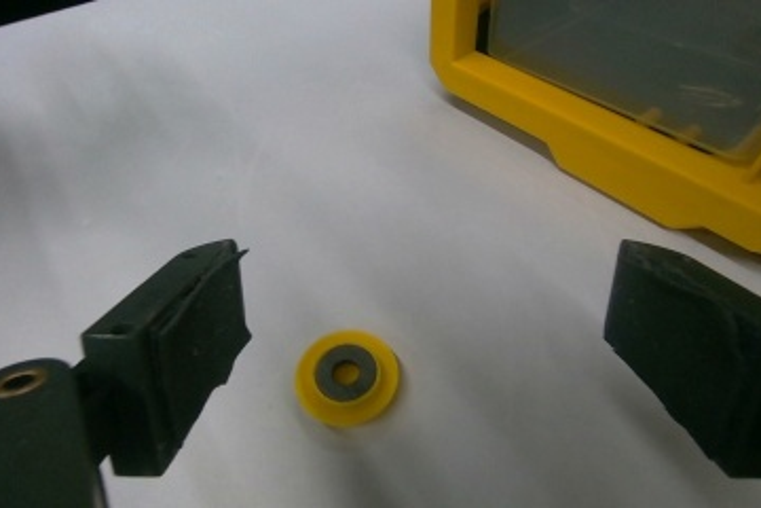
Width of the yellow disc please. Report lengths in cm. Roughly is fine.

The estimated width of the yellow disc is 3 centimetres.

